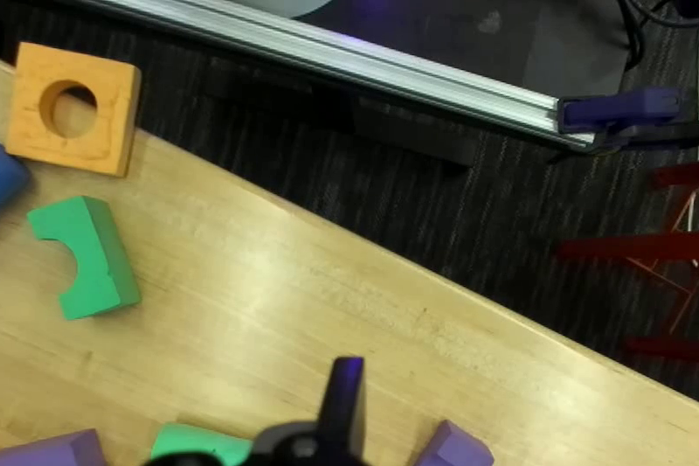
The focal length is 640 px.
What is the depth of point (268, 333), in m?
0.468
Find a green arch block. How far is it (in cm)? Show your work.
Position in the image: (95, 258)
Endpoints: (63, 200), (104, 312)
Apparent size = √((104 − 63)² + (312 − 200)²) = 119 px
True size ≈ 7.7 cm
Depth = focal length × true size ÷ apparent size = 640 × 7.7 ÷ 119 = 41.4 cm
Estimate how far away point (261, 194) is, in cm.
46.2
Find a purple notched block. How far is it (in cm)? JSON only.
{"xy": [451, 460], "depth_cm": 44.1}
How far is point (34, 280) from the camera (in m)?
0.456
